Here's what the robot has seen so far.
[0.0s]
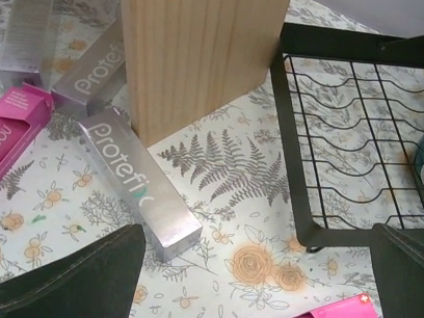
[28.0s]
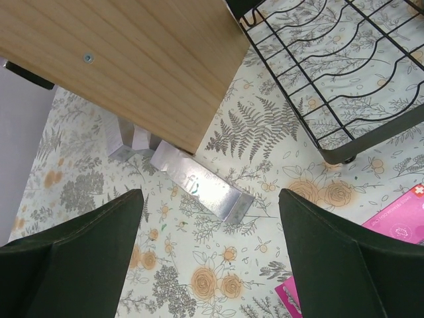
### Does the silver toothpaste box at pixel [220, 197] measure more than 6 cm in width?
No.

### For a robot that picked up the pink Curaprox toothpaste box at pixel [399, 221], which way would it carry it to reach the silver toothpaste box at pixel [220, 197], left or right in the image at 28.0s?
Left.

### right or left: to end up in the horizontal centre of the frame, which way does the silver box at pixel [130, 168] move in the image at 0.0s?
Right.

